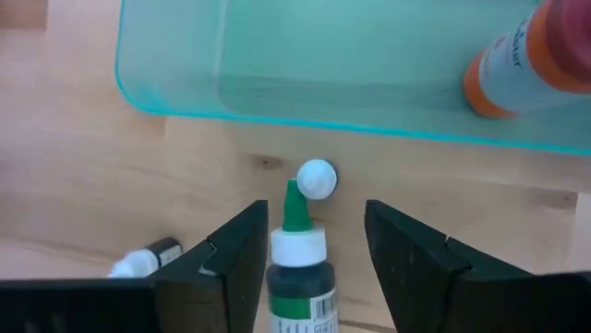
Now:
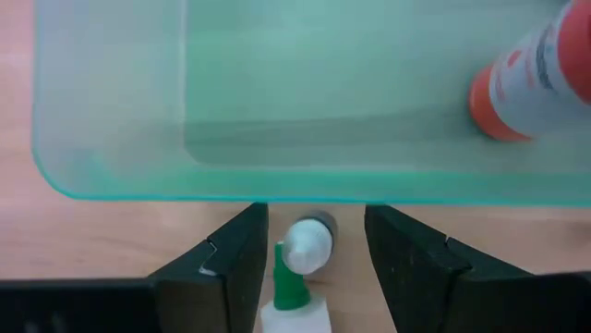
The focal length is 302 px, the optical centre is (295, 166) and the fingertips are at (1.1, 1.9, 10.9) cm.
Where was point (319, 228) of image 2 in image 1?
[328, 165]
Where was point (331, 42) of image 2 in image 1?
[351, 20]
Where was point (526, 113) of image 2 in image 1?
[503, 87]
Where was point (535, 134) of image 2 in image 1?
[516, 109]
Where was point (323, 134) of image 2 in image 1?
[335, 96]
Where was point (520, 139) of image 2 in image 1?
[502, 114]
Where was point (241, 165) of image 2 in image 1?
[264, 113]
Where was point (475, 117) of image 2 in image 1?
[466, 93]
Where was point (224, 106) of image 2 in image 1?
[255, 62]
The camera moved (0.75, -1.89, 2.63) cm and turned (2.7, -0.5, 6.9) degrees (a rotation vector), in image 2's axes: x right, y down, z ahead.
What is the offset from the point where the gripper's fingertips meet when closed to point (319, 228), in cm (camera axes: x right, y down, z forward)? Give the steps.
In image 1: (328, 165)
Lens distortion: small
Corrected for the turn = (328, 165) rotated by (-2.7, 0.5, -6.9) degrees = (331, 175)
Shift in y = 175 - 228 = -53 px
Pixels from centre = 175 - 166 = 9 px
Depth = (focal length * move down - pixels from centre * move ahead) / shift = (302 * (-1.89) - 9 * 2.63) / (-53) = (-570.78 - 23.67) / (-53) = -594.45 / (-53) = 11.2 cm
Right of the camera = (x - centre x) * depth / focal length = (319 - 295) * 11.2 / 302 = 0.9 cm
Down from the camera = (y - centre y) * depth / focal length = (228 - 166) * 11.2 / 302 = 2.3 cm
Offset = (right, down, depth) - fingertips = (0.9, 2.3, 11.2) - (1.1, 1.9, 10.9) = (-0.2, 0.4, 0.3) cm
Between the fingers? yes
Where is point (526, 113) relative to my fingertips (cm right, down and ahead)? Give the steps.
In image 1: (503, 87)
Lens distortion: small
Corrected for the turn = (503, 87) rotated by (-2.7, 0.5, -6.9) degrees = (494, 77)
Shift in y = 77 - 113 = -36 px
Pixels from centre = 77 - 166 = -89 px
Depth = (focal length * move down - pixels from centre * move ahead) / shift = (302 * (-1.89) - (-89) * 2.63) / (-36) = (-570.78 - (-234.07)) / (-36) = -336.71 / (-36) = 9.4 cm
Right of the camera: about 7.3 cm
Down from the camera: about -1.7 cm
Offset = (right, down, depth) - fingertips = (7.3, -1.7, 9.4) - (1.1, 1.9, 10.9) = (6.2, -3.6, -1.5) cm
Between the fingers? no
